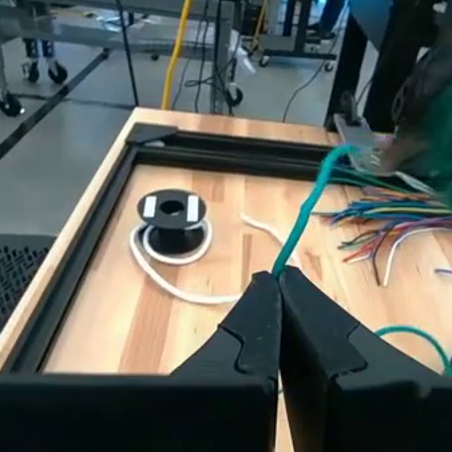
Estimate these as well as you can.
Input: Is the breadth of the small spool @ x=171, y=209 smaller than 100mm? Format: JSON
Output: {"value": true}
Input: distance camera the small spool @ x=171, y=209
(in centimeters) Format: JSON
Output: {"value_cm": 44.1}
